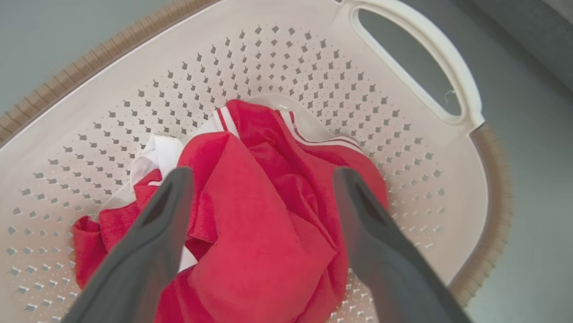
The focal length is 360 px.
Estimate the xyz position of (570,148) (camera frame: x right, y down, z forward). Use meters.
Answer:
(0.307, -0.013, 0.386)

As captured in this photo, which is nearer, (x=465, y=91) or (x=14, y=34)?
(x=465, y=91)

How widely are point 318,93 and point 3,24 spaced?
363 mm

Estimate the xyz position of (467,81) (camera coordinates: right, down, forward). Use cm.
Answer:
(10.1, -4.5, 19.8)

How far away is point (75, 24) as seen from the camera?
1.233ft

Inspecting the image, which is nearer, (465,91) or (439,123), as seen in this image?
(465,91)

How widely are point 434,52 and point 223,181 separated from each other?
0.159 metres

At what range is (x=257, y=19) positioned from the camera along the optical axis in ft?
0.835

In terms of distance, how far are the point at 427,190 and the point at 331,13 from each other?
14.4 cm

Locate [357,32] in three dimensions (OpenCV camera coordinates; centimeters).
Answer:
(4.9, -8.7, 23.7)

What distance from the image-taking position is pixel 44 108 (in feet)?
0.649

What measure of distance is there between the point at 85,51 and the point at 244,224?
0.938ft

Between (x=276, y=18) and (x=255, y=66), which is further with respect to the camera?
(x=255, y=66)

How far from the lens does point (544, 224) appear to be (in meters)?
0.363

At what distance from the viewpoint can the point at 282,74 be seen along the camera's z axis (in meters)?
0.322

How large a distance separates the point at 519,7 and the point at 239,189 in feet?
0.930

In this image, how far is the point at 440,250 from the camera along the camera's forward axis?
8.94 inches

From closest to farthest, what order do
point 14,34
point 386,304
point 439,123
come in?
point 386,304
point 439,123
point 14,34

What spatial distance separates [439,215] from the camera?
0.246 m

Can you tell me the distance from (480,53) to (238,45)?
0.292 m

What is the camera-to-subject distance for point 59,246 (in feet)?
0.888

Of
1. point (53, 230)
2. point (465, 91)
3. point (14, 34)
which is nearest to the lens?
point (465, 91)

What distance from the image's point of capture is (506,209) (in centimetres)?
19.4
